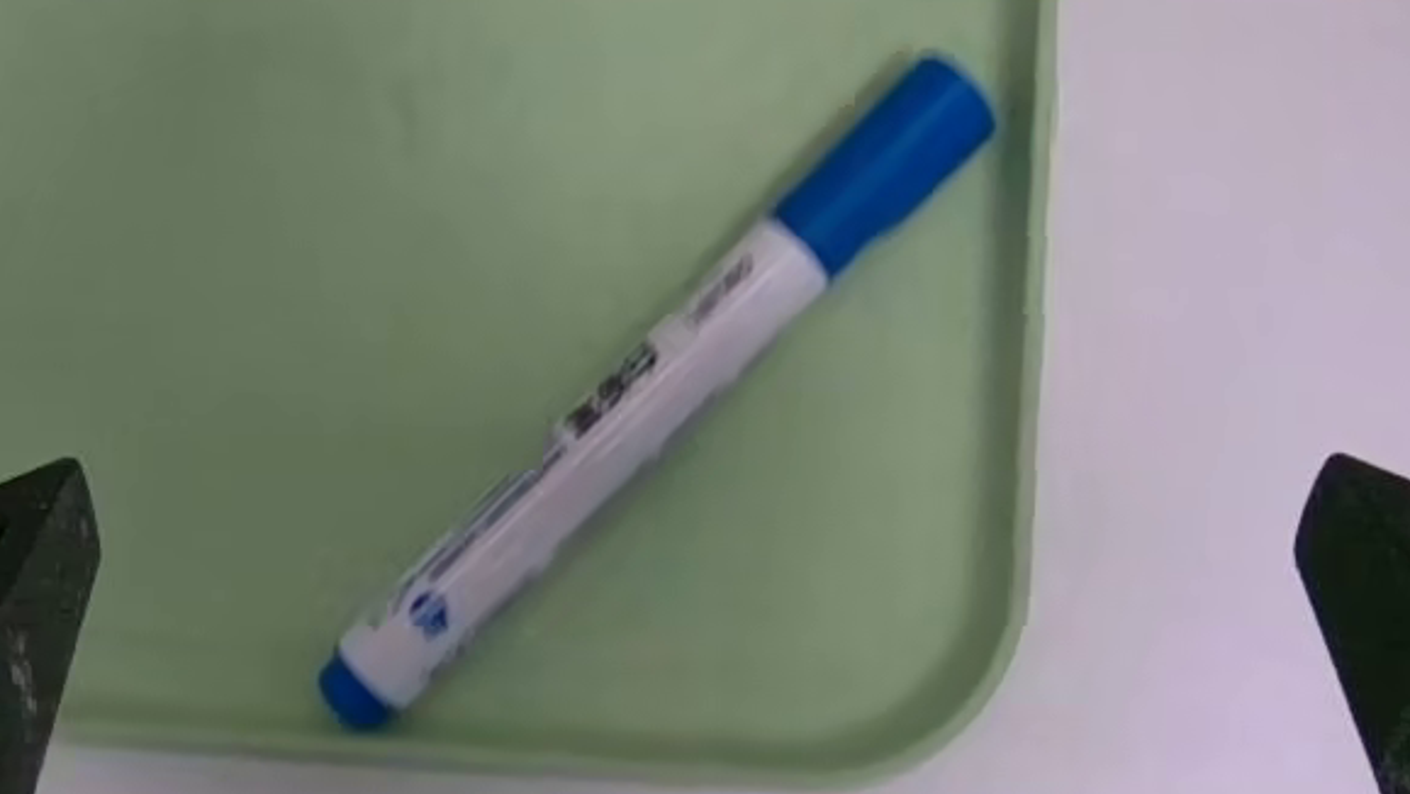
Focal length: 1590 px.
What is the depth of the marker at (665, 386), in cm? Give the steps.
Actual size: about 14.4 cm
Endpoints: (336, 716), (970, 82)
Apparent size = sqrt((970 - 336)^2 + (716 - 82)^2) = 897 px
Depth = focal length * actual size / apparent size = 1590 * 14.4 / 897 = 25.5 cm
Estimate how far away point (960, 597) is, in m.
0.264
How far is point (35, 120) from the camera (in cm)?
28.5
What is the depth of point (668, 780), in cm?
26.9
